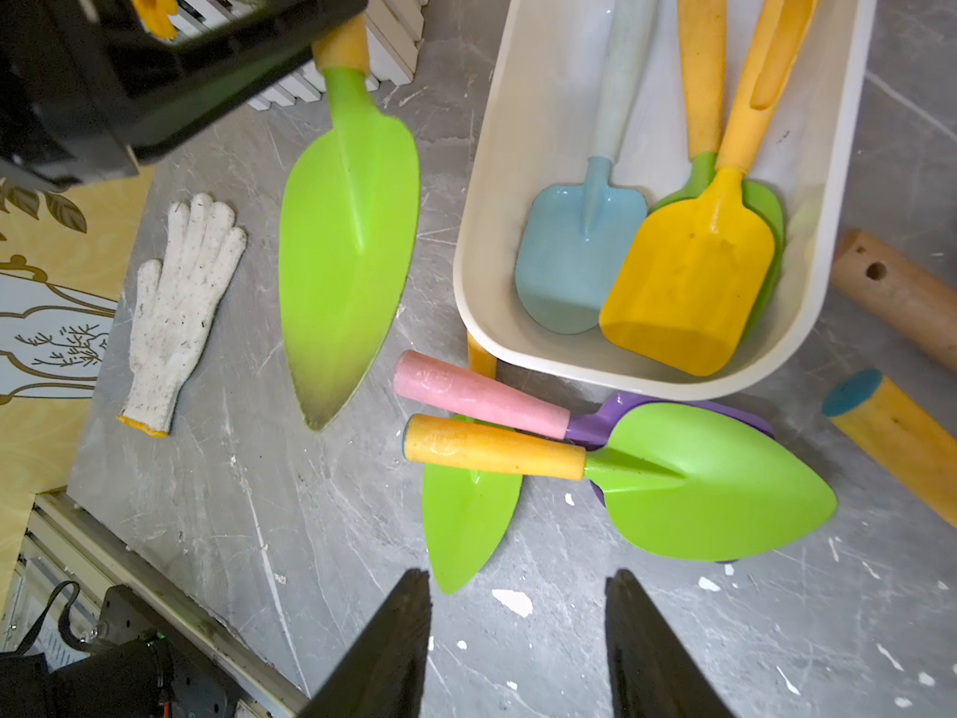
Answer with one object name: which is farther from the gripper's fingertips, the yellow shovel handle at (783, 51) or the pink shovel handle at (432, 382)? The yellow shovel handle.
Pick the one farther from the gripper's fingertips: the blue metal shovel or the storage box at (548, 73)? The storage box.
